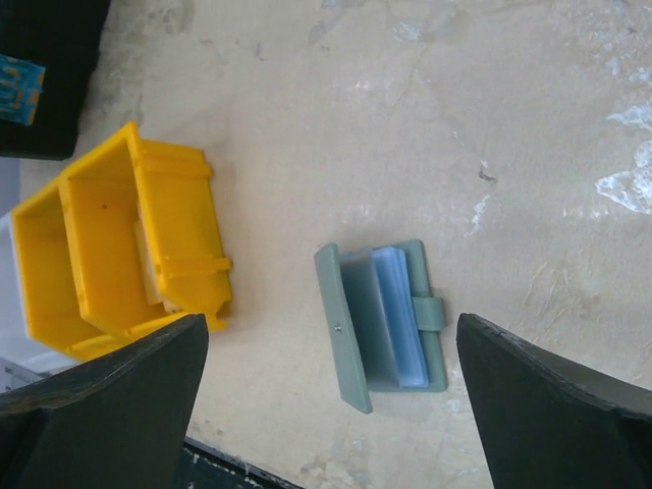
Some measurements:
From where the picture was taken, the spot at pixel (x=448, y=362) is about 0.293 m away.
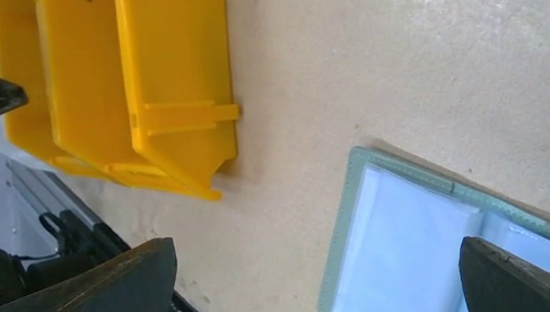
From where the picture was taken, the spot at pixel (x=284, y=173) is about 0.313 m away.
